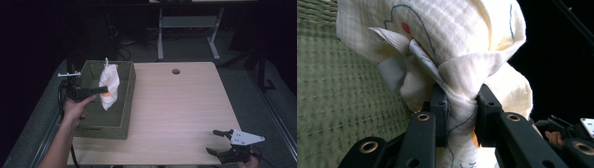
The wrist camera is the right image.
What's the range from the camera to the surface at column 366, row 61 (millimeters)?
290
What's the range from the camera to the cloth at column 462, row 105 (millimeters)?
83
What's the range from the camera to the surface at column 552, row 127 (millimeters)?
463
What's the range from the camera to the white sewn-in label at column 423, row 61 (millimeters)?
88
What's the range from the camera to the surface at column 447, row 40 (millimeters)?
81
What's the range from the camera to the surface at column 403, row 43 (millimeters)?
94
